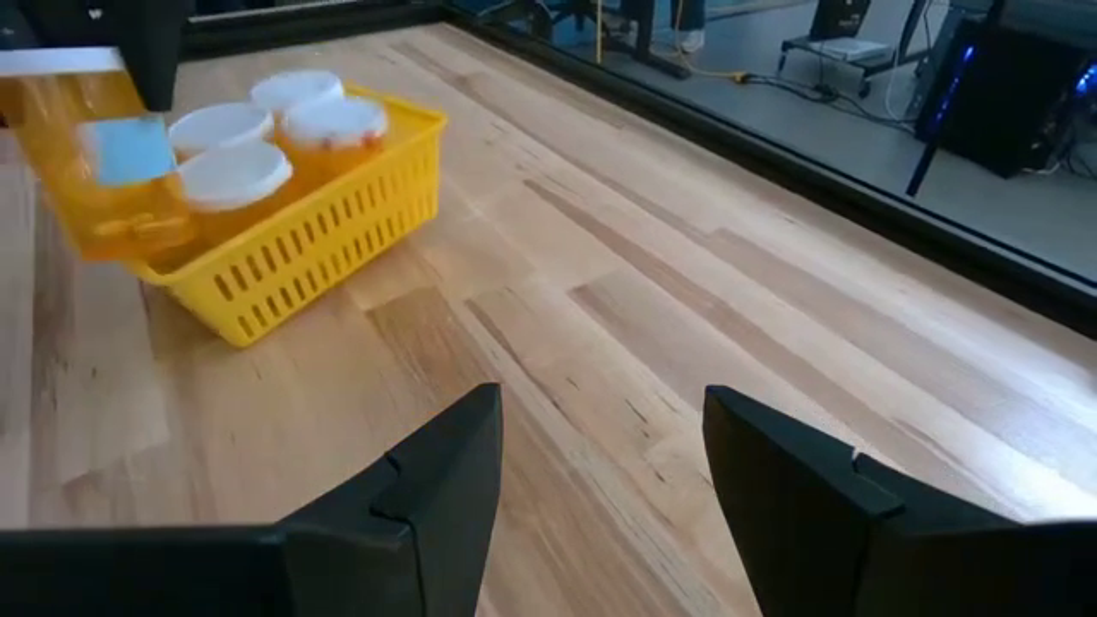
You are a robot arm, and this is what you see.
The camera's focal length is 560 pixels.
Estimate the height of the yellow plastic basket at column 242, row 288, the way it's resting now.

roughly 0.063 meters

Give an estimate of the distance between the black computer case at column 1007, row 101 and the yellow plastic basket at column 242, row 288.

roughly 2.813 meters

